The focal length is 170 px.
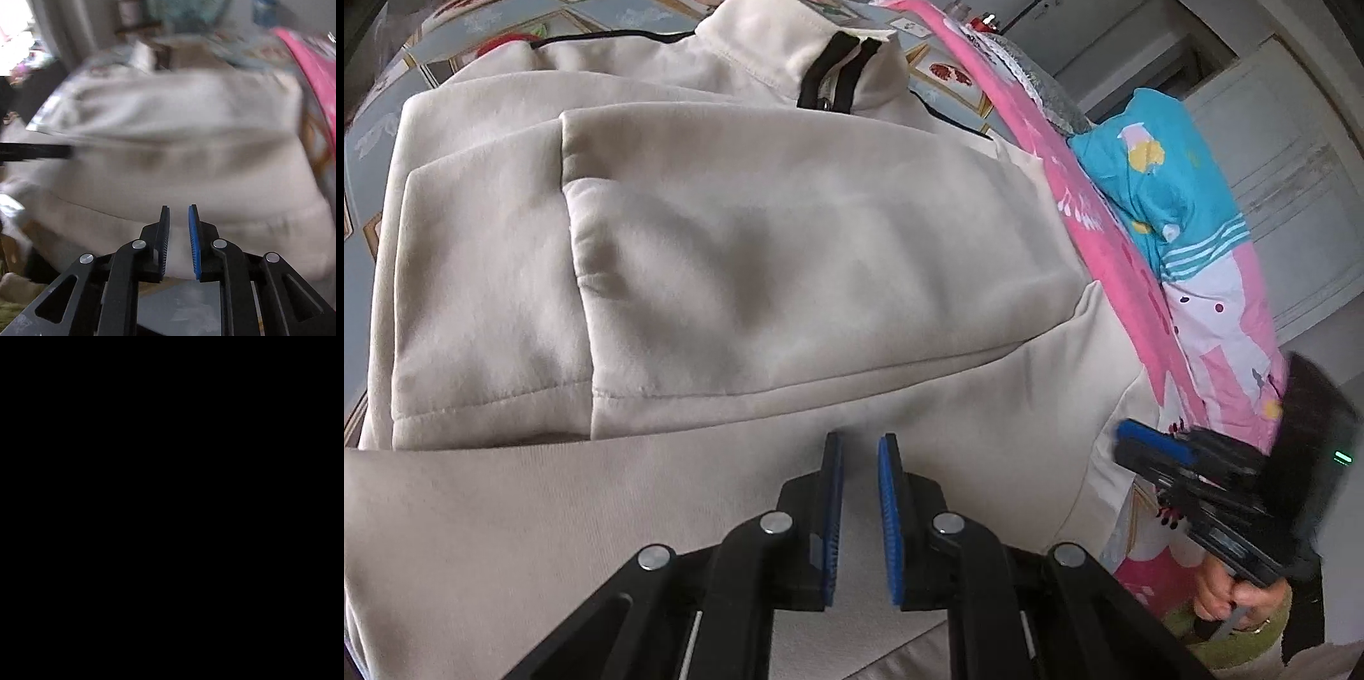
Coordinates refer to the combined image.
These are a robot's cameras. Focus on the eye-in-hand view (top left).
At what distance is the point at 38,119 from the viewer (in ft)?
0.924

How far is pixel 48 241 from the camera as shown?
0.472 feet

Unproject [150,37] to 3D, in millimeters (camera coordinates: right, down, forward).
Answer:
(-221, -1470, 1516)

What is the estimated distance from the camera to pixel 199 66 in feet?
0.914

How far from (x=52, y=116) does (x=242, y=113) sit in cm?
33.7

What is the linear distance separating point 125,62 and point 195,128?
0.364 m

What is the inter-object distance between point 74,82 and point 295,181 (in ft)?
1.539

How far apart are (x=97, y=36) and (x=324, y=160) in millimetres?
1898

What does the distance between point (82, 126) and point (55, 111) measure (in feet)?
0.403

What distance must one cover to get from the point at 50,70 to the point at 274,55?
1.574m

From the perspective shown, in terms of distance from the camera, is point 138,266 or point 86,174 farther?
point 86,174

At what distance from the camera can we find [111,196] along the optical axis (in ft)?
0.548

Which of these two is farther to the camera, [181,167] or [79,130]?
[79,130]

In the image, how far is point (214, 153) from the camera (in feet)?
0.557

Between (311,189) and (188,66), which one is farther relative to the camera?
(188,66)

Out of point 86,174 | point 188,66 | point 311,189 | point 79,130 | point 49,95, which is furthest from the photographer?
point 49,95

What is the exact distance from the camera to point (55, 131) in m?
0.247

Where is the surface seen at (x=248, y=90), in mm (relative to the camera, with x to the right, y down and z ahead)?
(121, -118, 221)

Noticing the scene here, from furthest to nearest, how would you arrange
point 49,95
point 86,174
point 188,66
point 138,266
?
point 49,95, point 188,66, point 86,174, point 138,266

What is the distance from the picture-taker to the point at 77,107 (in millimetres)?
269

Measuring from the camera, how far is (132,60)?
330mm

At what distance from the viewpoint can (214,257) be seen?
0.071 metres

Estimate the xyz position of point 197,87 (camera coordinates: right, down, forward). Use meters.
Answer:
(0.043, -0.121, 0.234)
